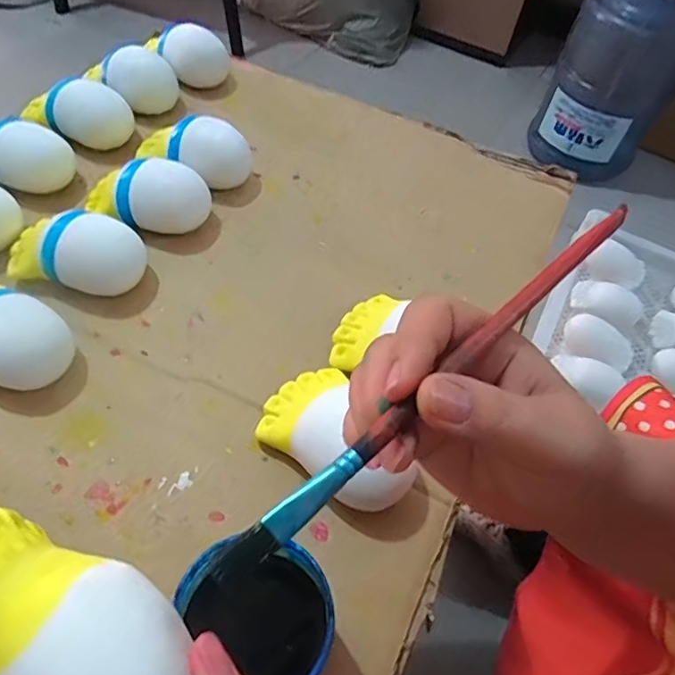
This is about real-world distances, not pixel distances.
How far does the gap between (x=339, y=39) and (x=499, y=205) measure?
121.6 cm

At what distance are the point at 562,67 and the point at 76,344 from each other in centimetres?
119.7

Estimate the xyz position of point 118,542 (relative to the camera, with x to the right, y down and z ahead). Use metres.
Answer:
(-0.147, 0.138, 0.352)

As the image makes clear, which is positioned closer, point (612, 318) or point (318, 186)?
point (318, 186)

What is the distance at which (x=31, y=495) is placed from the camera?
0.36 meters

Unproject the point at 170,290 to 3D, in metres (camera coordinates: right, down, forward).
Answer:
(-0.154, -0.043, 0.486)

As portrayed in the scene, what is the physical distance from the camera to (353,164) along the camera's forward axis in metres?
0.61

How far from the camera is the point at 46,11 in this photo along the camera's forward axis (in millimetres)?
1621

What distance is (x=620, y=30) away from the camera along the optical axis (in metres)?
1.09

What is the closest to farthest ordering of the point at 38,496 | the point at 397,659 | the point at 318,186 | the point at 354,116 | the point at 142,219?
the point at 397,659, the point at 38,496, the point at 142,219, the point at 318,186, the point at 354,116

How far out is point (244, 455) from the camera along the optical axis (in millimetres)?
398

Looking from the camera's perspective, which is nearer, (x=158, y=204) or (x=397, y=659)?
(x=397, y=659)

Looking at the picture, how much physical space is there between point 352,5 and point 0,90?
37.33 inches

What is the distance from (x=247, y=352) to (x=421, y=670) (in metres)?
0.50

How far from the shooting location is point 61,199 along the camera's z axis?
55.9 centimetres

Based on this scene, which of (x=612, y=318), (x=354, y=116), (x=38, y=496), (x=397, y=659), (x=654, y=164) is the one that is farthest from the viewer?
(x=654, y=164)

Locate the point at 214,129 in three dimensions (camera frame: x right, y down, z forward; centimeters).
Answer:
(-12.5, -21.2, 54.4)

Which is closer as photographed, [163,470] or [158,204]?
[163,470]

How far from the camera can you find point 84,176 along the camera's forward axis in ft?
1.87

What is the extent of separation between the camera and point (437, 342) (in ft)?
0.59

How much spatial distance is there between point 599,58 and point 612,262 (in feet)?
1.49

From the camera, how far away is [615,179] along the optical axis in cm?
135.1

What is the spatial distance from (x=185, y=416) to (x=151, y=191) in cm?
22.4
